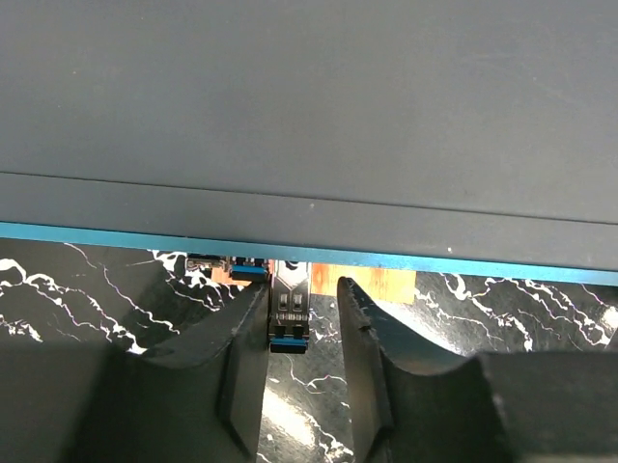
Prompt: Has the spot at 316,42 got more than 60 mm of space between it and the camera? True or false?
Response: True.

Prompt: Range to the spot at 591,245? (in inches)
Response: That's 4.9 in.

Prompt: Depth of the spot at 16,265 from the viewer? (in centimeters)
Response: Estimated at 39.9 cm.

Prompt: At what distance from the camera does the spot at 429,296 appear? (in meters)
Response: 0.429 m or so.

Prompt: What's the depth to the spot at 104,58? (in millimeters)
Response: Looks like 120 mm.

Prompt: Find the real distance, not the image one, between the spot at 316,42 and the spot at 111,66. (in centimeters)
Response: Straight line: 6.7 cm.

